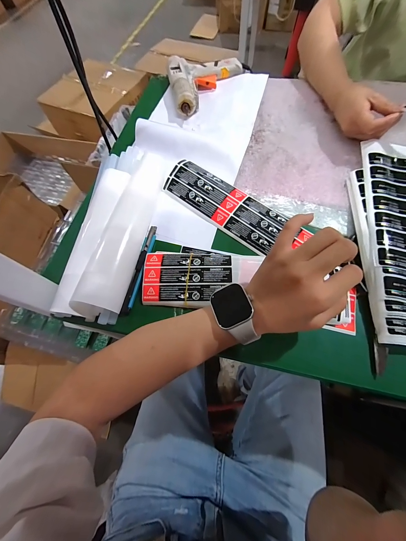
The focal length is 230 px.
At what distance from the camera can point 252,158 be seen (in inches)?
15.32

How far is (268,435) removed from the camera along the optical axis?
41.1 centimetres

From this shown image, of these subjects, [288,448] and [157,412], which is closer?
[288,448]

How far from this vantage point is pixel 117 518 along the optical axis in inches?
14.39

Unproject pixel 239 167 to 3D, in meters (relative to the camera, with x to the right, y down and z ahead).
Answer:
(0.061, -0.175, 0.384)

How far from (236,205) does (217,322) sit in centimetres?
19.5

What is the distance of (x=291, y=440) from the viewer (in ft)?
1.311

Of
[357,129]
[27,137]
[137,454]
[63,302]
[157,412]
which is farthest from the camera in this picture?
[27,137]

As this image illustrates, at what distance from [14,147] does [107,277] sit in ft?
6.047

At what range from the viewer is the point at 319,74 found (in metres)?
0.447

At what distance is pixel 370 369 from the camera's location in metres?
0.258

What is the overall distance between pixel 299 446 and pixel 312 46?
0.766 meters

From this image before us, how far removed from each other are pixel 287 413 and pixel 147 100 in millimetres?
711

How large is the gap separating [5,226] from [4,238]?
0.055 meters

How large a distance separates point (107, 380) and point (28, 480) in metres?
0.087

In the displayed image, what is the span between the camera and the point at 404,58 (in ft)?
1.706

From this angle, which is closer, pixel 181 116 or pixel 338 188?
pixel 338 188

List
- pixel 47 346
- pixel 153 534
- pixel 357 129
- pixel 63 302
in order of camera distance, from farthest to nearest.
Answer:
pixel 47 346
pixel 357 129
pixel 153 534
pixel 63 302

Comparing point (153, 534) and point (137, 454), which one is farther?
point (137, 454)

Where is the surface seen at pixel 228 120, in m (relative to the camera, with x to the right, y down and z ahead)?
(0.050, -0.297, 0.446)

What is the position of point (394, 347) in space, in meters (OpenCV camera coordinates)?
(0.216, 0.088, 0.256)

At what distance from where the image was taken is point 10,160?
1.576 m

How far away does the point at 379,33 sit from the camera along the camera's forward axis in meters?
0.506
